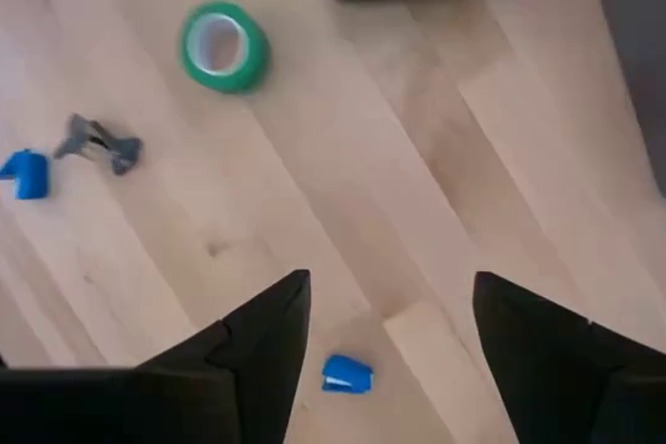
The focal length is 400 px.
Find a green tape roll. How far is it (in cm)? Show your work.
Location: (216, 19)
Endpoints: (180, 47), (268, 47)
Apparent span = 268 - 180 = 88 px
True span ≈ 6.3 cm
Depth = focal length × true span / apparent span = 400 × 6.3 / 88 = 28.6 cm
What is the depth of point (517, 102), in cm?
28.9
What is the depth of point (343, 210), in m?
0.313
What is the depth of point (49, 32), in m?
0.330
